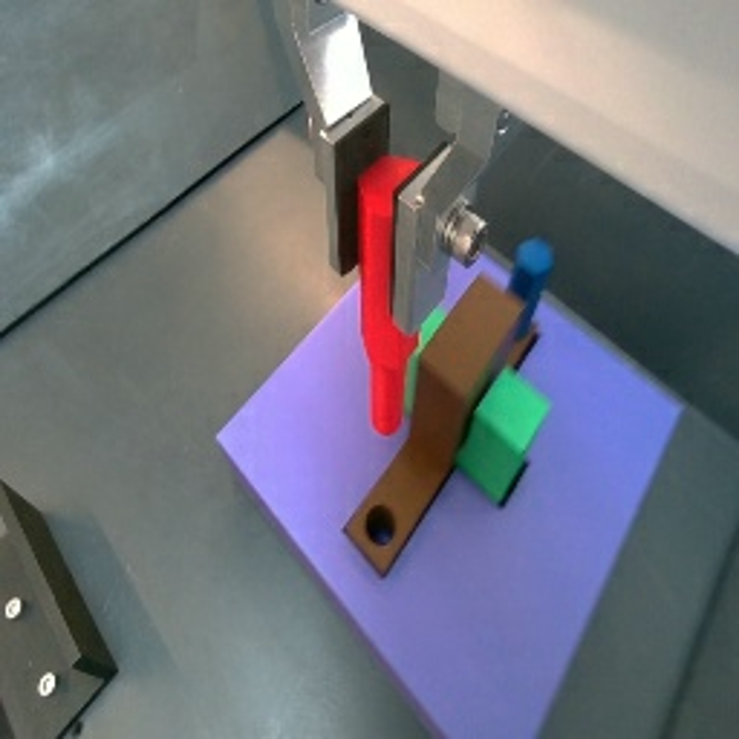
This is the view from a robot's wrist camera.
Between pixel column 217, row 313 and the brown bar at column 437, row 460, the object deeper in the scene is pixel column 217, row 313.
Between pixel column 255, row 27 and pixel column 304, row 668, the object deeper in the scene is pixel column 255, row 27.
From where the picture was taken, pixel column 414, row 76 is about 45.7 centimeters away.
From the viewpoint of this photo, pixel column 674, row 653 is 29.6 centimeters away.
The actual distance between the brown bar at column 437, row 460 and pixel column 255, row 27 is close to 44.7 centimeters.
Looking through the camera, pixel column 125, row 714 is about 28.4 centimeters away.
